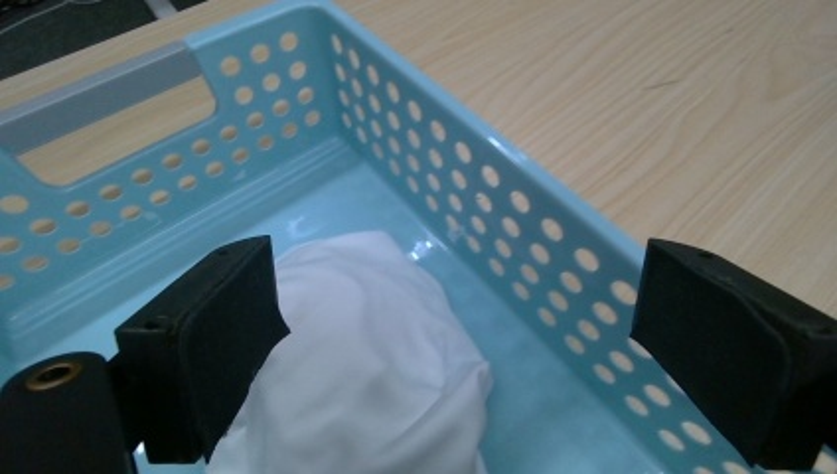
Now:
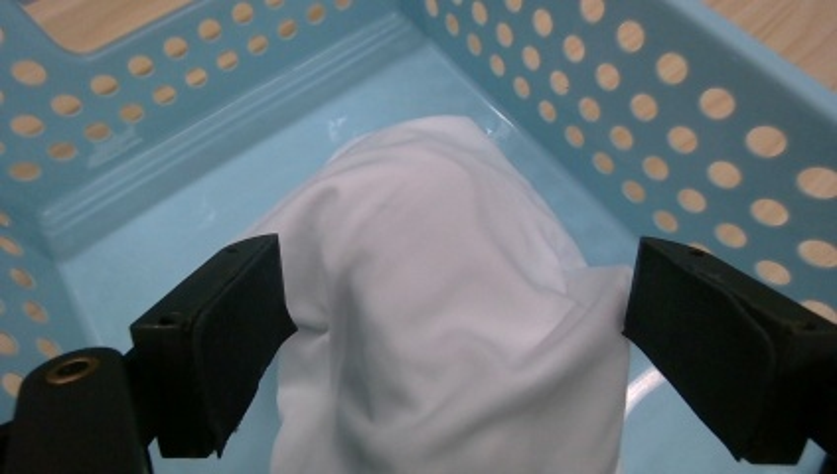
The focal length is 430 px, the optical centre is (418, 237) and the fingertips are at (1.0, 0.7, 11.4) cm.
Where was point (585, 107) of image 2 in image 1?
[475, 223]
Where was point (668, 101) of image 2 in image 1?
[523, 224]
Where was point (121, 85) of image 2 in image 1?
[92, 208]
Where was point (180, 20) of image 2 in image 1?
[147, 156]
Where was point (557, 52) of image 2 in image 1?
[449, 181]
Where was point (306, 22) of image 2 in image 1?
[257, 149]
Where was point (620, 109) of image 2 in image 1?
[497, 227]
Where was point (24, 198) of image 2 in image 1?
out of view
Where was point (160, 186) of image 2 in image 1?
[122, 290]
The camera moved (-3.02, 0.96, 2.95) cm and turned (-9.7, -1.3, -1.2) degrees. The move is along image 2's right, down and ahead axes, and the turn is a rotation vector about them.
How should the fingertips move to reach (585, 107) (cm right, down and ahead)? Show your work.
Same point in image 1: (475, 223)
Lens distortion: small
Without the rotation = (475, 223) rotated by (9.7, 1.3, 1.2) degrees = (487, 150)
Parallax in x = 487 - 585 = -98 px
Pixels from centre = 487 - 418 = 69 px
Depth = (focal length * move right - pixels from centre * move ahead) / parallax = (430 * (-3.02) - 69 * 2.95) / (-98) = (-1298.6 - 203.55) / (-98) = -1502.15 / (-98) = 15.3 cm
Right of the camera = (x - centre x) * depth / focal length = (585 - 418) * 15.3 / 430 = 5.9 cm
Down from the camera = (y - centre y) * depth / focal length = (107 - 237) * 15.3 / 430 = -4.6 cm
From the fingertips = (right, down, depth) - fingertips = (5.9, -4.6, 15.3) - (1.0, 0.7, 11.4) = (4.9, -5.3, 3.9) cm
Is that point where the fingertips would close? no
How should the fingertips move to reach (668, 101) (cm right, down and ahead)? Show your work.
Same point in image 1: (523, 224)
Lens distortion: small
Without the rotation = (523, 224) rotated by (9.7, 1.3, 1.2) degrees = (537, 152)
Parallax in x = 537 - 668 = -131 px
Pixels from centre = 537 - 418 = 119 px
Depth = (focal length * move right - pixels from centre * move ahead) / parallax = (430 * (-3.02) - 119 * 2.95) / (-131) = (-1298.6 - 351.05) / (-131) = -1649.65 / (-131) = 12.6 cm
Right of the camera = (x - centre x) * depth / focal length = (668 - 418) * 12.6 / 430 = 7.3 cm
Down from the camera = (y - centre y) * depth / focal length = (101 - 237) * 12.6 / 430 = -4.0 cm
From the fingertips = (right, down, depth) - fingertips = (7.3, -4.0, 12.6) - (1.0, 0.7, 11.4) = (6.3, -4.7, 1.2) cm
Is that point where the fingertips would close? no
